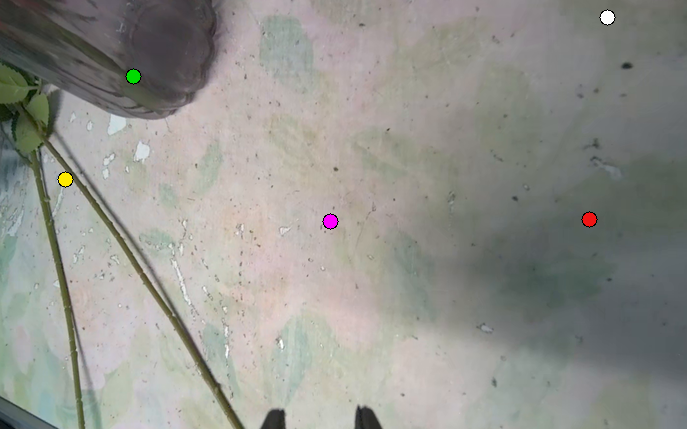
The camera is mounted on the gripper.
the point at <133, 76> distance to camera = 7 inches
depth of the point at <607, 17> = 6 inches
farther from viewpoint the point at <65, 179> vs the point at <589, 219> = The point at <65, 179>
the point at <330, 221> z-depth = 7 inches
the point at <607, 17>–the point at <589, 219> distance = 3 inches
